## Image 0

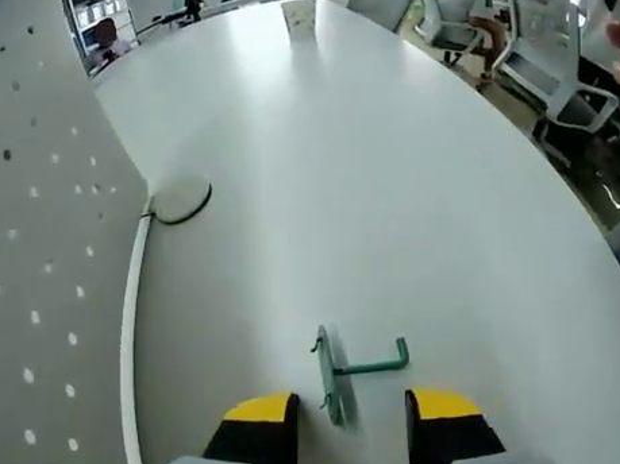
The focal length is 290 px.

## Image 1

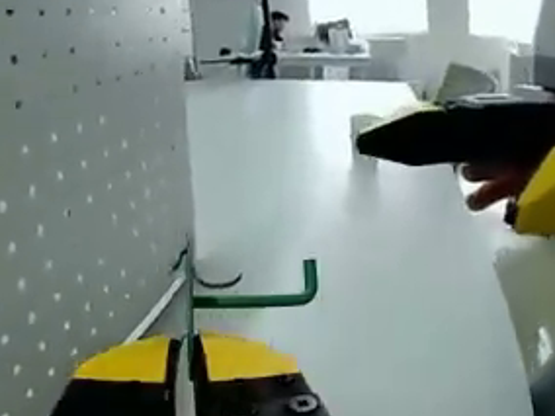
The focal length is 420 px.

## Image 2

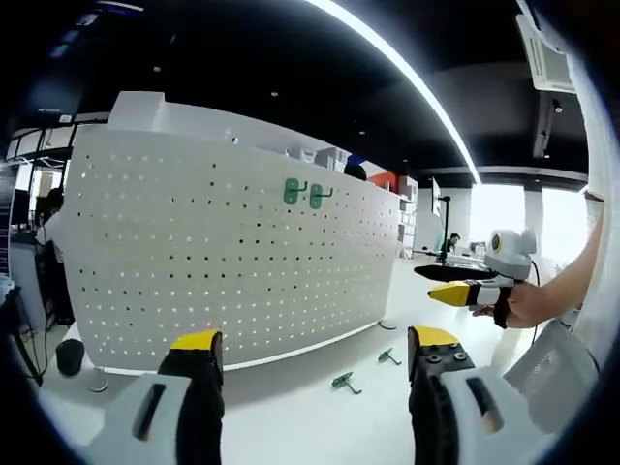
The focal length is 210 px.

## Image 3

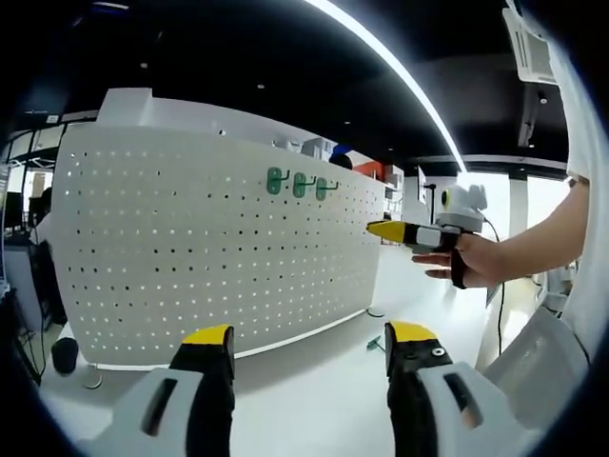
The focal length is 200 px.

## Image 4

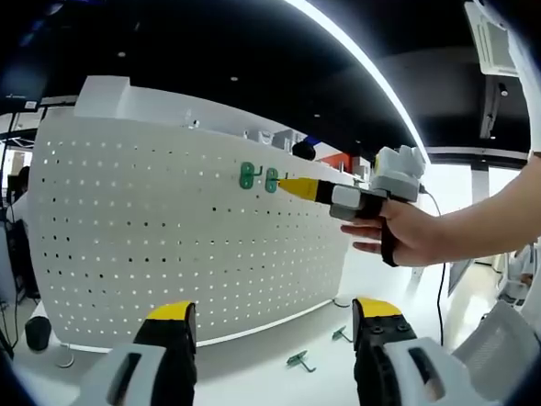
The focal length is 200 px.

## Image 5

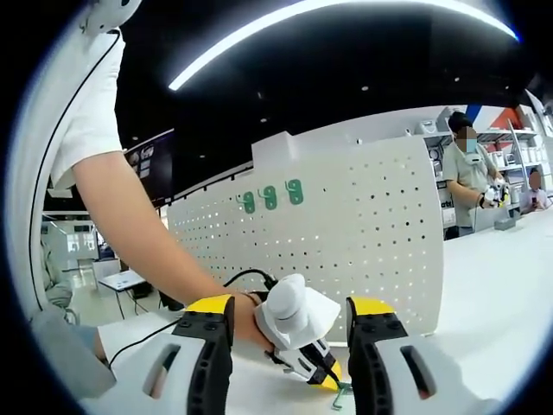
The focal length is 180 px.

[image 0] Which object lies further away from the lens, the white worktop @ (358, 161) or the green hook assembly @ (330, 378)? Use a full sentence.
In terms of distance to the camera, between the white worktop @ (358, 161) and the green hook assembly @ (330, 378) the larger belongs to the white worktop.
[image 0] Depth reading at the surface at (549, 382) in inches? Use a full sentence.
The depth of the surface at (549, 382) is 3.7 inches.
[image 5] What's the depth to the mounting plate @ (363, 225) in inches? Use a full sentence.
In camera coordinates, the mounting plate @ (363, 225) has a depth of 10.9 inches.
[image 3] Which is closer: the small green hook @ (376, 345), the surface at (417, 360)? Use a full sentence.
Of the small green hook @ (376, 345) and the surface at (417, 360), the shallower in depth is the surface at (417, 360).
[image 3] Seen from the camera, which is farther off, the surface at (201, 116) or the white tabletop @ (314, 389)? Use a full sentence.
When the surface at (201, 116) and the white tabletop @ (314, 389) are compared by camera distance, the farther is the surface at (201, 116).
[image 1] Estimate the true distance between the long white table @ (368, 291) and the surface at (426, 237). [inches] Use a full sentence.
In the real scene, the long white table @ (368, 291) and the surface at (426, 237) are separated by 5.9 inches, point to point.
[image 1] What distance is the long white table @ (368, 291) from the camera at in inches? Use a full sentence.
The distance between the lens and the long white table @ (368, 291) is 17.0 inches.
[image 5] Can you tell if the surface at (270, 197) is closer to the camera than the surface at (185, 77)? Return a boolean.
true
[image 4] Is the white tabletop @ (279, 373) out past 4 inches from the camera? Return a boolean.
true
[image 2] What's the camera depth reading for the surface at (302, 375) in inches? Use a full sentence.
The distance from the camera to the surface at (302, 375) is 12.1 inches.
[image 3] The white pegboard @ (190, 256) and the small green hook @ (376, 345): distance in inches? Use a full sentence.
The vector from the white pegboard @ (190, 256) to the small green hook @ (376, 345) has a length of 15.6 inches.
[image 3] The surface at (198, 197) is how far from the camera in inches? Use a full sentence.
The distance from the camera to the surface at (198, 197) comes out to 9.7 inches.
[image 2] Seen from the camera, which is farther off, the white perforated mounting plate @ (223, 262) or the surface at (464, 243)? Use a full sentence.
Of the white perforated mounting plate @ (223, 262) and the surface at (464, 243), the one with the larger depth is the surface at (464, 243).
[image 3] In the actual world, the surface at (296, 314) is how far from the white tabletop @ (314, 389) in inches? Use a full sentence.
A straight line from the surface at (296, 314) to the white tabletop @ (314, 389) would be 6.4 inches long.
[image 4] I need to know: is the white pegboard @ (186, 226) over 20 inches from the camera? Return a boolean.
false
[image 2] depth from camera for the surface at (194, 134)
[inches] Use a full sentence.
The camera is separated from the surface at (194, 134) by 83.4 inches.
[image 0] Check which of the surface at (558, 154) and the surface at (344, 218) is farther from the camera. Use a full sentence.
Ranking the surface at (558, 154) and the surface at (344, 218) by depth, the farther comes out as the surface at (558, 154).
